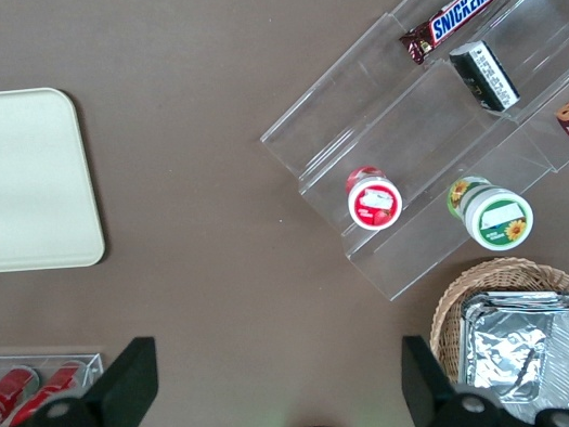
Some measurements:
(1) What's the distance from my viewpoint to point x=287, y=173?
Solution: 605 mm.
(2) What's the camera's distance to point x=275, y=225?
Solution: It's about 628 mm away.
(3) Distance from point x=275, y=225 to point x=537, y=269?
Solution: About 368 mm, straight-line.
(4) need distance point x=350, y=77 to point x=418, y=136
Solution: Just about 124 mm.
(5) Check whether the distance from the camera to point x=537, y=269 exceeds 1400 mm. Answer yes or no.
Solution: no
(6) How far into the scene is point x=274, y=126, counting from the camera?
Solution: About 578 mm from the camera.
